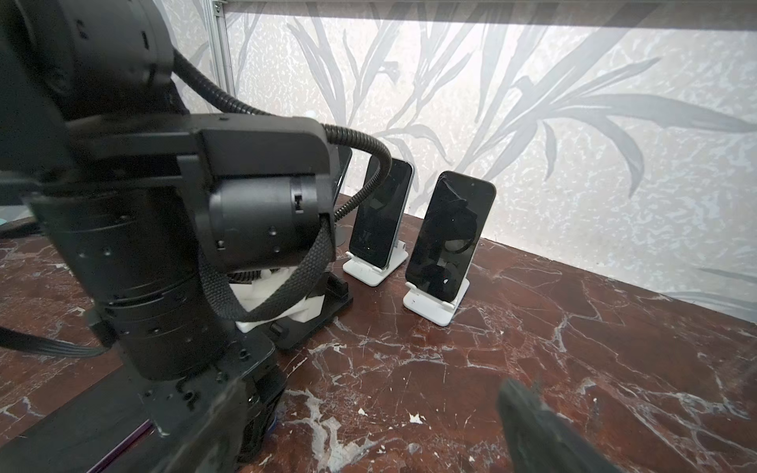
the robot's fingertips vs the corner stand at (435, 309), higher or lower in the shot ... lower
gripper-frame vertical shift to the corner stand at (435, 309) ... down 150 millimetres
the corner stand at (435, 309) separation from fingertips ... 276 millimetres
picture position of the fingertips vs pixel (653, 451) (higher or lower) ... higher
